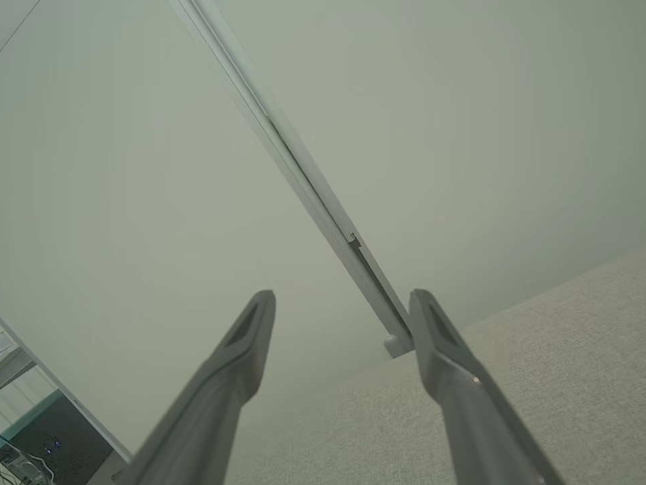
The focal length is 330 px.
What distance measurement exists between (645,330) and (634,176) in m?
0.473

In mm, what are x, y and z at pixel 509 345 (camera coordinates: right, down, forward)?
(202, 111, 343)

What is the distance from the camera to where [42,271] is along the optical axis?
891 millimetres

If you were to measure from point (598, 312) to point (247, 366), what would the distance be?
0.377 m

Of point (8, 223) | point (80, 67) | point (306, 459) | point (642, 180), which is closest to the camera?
point (306, 459)

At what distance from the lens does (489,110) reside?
60.2 centimetres

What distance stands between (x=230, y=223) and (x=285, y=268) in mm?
158

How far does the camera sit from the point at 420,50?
1.972 ft

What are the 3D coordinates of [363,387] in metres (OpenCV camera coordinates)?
(0.054, 0.195, 0.431)

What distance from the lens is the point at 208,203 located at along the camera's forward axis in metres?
0.759

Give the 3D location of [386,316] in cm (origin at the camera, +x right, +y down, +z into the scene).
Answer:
(14.9, 17.2, 76.1)

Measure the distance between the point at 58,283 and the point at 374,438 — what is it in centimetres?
95.2

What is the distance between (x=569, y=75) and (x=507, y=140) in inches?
5.38

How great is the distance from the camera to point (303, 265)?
2.492 ft

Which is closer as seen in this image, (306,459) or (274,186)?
(306,459)

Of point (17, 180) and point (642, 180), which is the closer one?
point (642, 180)

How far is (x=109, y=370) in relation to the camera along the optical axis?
95.3cm

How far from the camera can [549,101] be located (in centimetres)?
57.7

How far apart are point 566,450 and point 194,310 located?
0.804 meters

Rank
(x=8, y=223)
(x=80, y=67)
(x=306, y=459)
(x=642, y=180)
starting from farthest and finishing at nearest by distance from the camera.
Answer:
(x=8, y=223), (x=80, y=67), (x=642, y=180), (x=306, y=459)

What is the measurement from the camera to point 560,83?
0.566 metres

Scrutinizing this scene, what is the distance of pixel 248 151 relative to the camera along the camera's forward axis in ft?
2.335

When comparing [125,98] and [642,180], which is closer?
[642,180]
